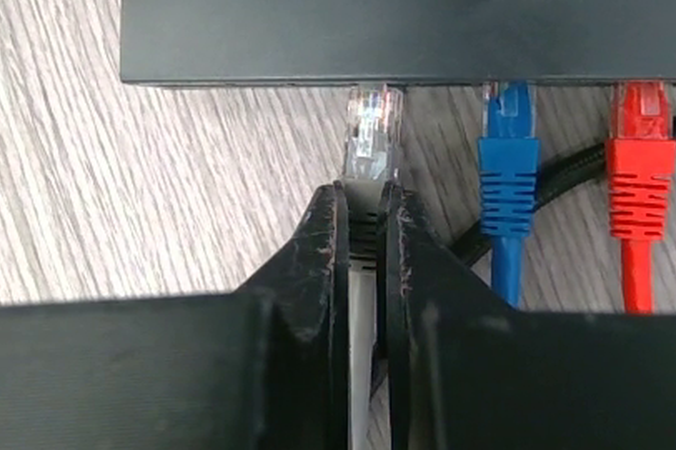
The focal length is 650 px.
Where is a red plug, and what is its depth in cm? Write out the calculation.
Position in the image: (641, 150)
Edges: (610, 197), (666, 197)
Span in pixels = 666 − 610 = 56 px
Physical span ≈ 1.2 cm
Depth = focal length × physical span / span in pixels = 650 × 1.2 / 56 = 13.9 cm
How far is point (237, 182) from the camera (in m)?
0.164
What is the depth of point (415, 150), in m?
0.160
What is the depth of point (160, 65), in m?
0.139
